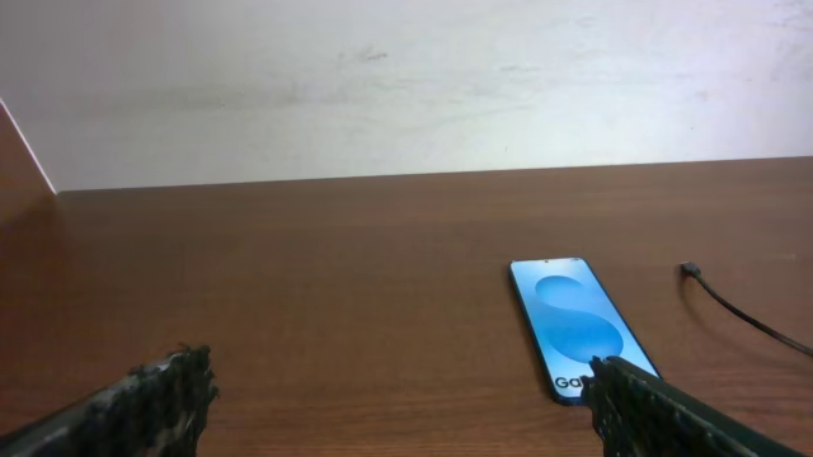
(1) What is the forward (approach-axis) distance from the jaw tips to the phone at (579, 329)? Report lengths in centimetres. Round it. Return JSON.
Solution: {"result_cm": 18}
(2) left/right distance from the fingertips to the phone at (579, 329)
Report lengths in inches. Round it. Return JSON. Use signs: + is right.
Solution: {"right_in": 5}
